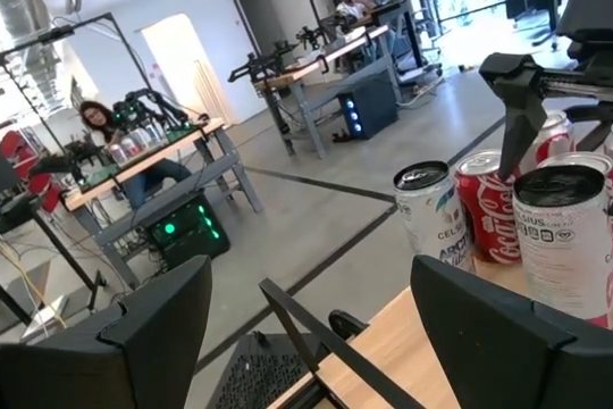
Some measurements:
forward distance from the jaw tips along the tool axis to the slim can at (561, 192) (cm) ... 15.7
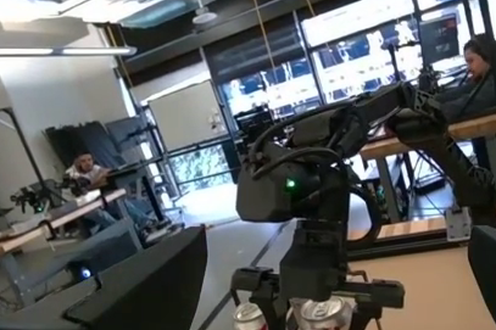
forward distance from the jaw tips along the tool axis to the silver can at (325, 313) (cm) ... 26.0
